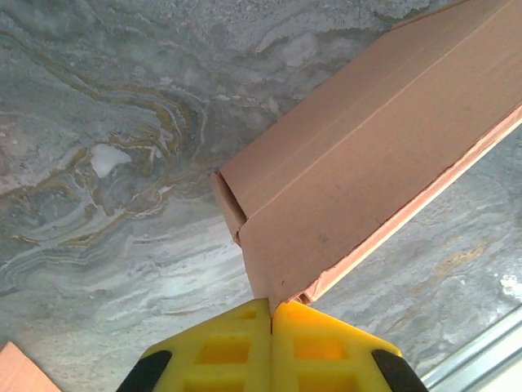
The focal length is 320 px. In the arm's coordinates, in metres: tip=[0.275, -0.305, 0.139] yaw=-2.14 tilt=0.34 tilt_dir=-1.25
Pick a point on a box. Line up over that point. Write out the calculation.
Box: at (395, 118)
Where the gripper would land: (228, 216)
Error right in the image ≈ 0.050 m
Error up in the image ≈ 0.058 m
Image right, in the arm's axes = (cos(yaw), sin(yaw)) = (cos(-2.14), sin(-2.14)) = (-0.539, -0.842)
Image up, in the arm's axes = (-sin(yaw), cos(yaw)) = (0.842, -0.539)
Move = error right · image right + error up · image up = 0.050 · (-0.539, -0.842) + 0.058 · (0.842, -0.539) = (0.022, -0.073) m
New position = tip + move = (0.275, -0.305) + (0.022, -0.073) = (0.297, -0.378) m
Distance to move = √(0.022² + (-0.073)²) = 0.076 m
Lined up before the move (within 0.02 m)? 0.076 ≥ 0.02, so no
